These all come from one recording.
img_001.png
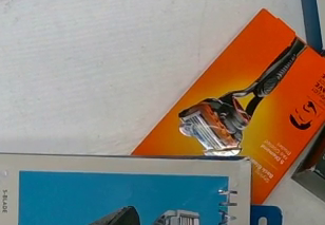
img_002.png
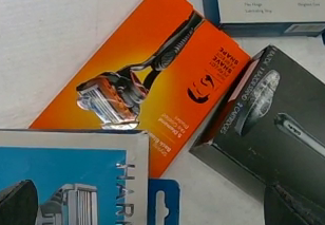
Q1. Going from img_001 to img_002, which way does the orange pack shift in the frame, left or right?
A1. left

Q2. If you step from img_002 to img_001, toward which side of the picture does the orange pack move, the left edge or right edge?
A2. right edge

